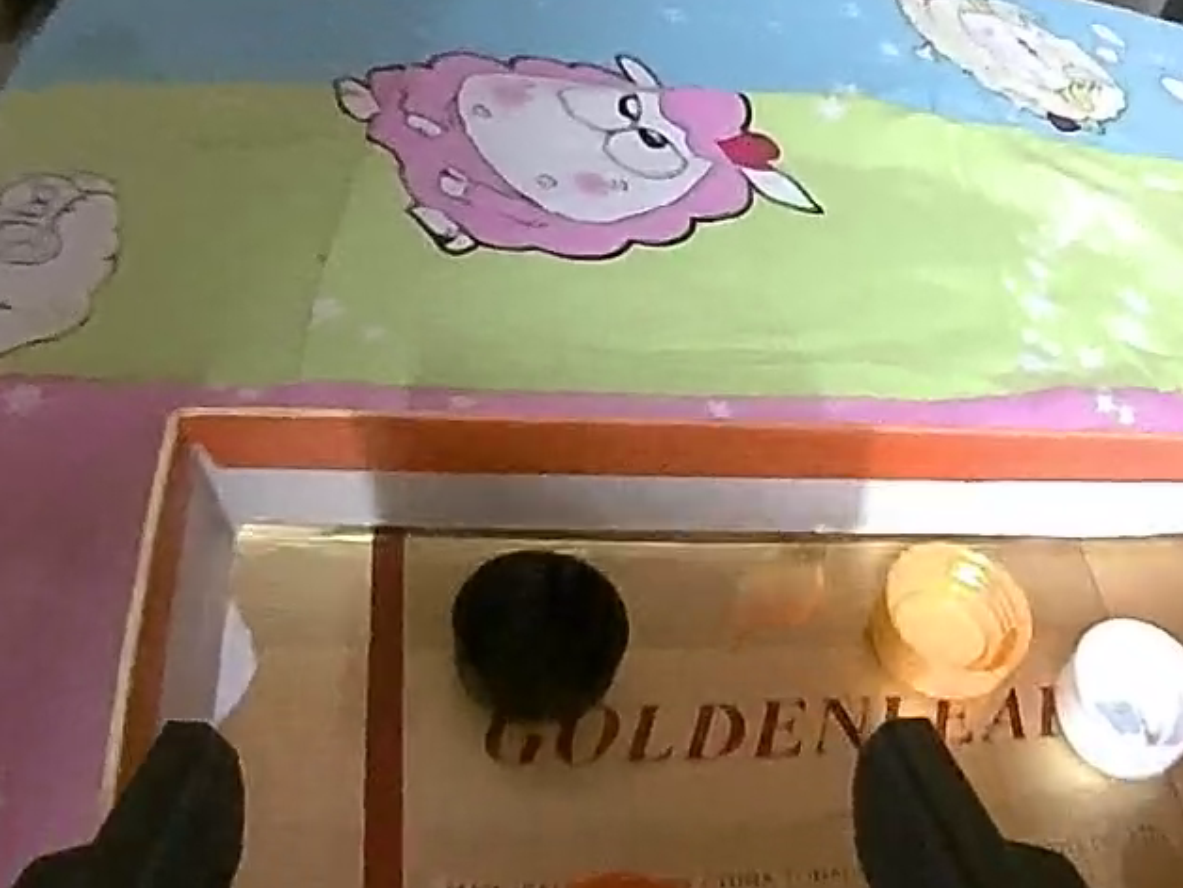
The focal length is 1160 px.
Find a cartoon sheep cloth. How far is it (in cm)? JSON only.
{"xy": [571, 159], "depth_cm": 31.6}
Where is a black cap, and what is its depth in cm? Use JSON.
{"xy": [543, 624], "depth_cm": 19.6}
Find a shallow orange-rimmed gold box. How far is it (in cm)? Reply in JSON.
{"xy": [816, 445], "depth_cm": 20.9}
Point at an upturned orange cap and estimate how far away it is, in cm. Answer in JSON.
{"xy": [952, 611], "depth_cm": 21.8}
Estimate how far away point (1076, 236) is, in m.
0.320
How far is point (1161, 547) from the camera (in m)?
0.236
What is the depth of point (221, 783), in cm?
10.7
